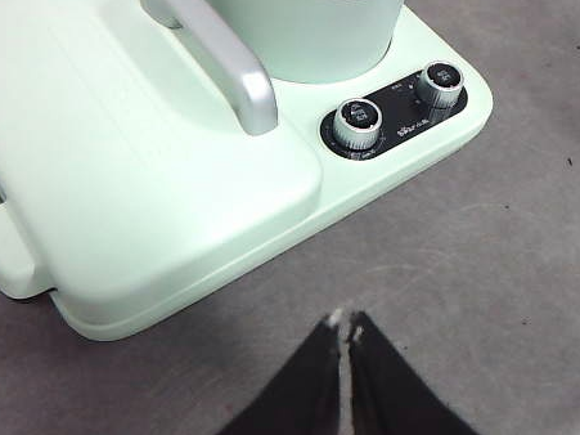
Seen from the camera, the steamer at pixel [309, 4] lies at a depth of 377 mm.
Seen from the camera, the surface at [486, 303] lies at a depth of 421 mm.
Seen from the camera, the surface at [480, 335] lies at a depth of 407 mm.
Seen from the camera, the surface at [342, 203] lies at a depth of 391 mm.
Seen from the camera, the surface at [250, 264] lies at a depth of 374 mm.
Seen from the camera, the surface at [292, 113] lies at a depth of 423 mm.
